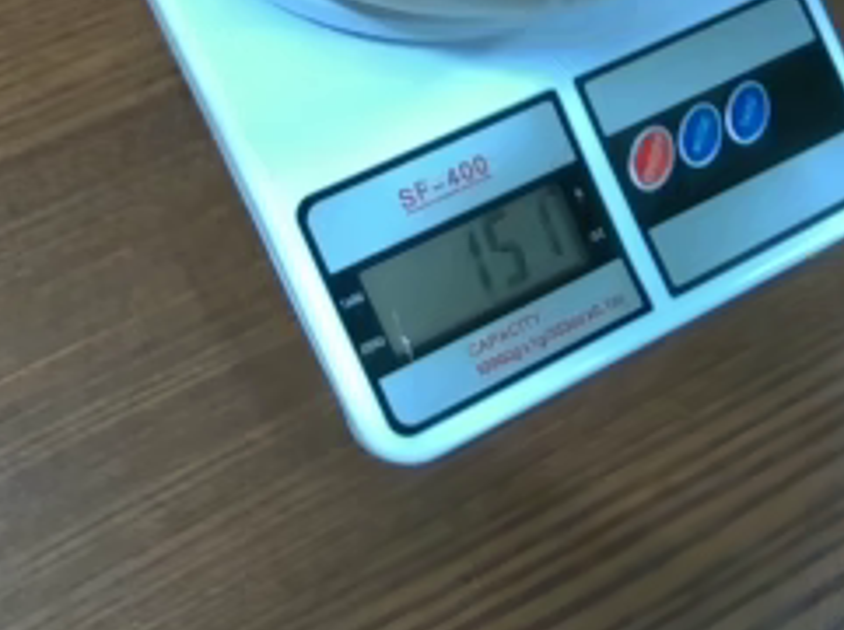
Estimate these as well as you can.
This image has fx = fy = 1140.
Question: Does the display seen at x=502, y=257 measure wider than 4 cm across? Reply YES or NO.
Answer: NO

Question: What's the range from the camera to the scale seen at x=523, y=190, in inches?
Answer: 10.0 in

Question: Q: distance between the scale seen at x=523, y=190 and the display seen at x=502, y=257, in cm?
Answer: 1.6 cm

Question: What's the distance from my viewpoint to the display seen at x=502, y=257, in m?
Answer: 0.251 m

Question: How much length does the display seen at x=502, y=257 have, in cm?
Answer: 4.9 cm

